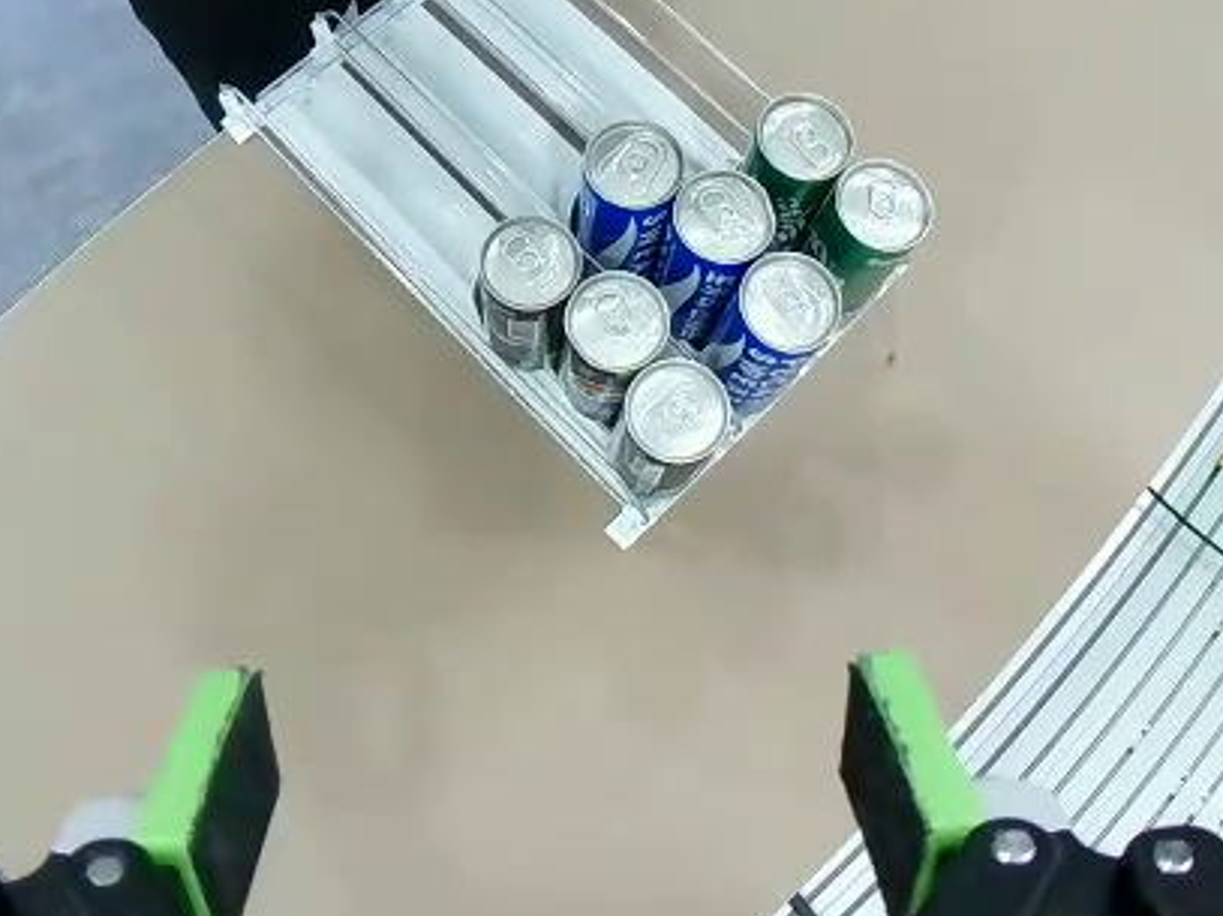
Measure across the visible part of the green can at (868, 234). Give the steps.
True size ≈ 4.9 cm
Opposite edges: (825, 207), (906, 258)
Size in pixels = √((906 - 825)² + (258 - 207)²) = 96 px
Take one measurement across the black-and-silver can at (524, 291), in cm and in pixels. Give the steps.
True size ≈ 4.3 cm
Opposite edges: (480, 279), (564, 302)
Size in pixels = √((564 - 480)² + (302 - 279)²) = 87 px
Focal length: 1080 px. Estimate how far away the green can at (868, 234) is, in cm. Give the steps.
Distance from the camera = focal length × true size / size in pixels = 1080 × 4.9 / 96 = 55.1 cm
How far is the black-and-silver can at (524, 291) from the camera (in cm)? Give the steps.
Distance from the camera = focal length × true size / size in pixels = 1080 × 4.3 / 87 = 53.4 cm
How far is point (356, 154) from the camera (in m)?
0.68
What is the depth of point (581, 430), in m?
0.64
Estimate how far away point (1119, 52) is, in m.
0.74
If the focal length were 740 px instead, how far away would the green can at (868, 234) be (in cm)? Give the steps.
Distance from the camera = focal length × true size / size in pixels = 740 × 4.9 / 96 = 37.8 cm
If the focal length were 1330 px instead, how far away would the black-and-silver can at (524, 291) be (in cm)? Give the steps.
Distance from the camera = focal length × true size / size in pixels = 1330 × 4.3 / 87 = 65.7 cm
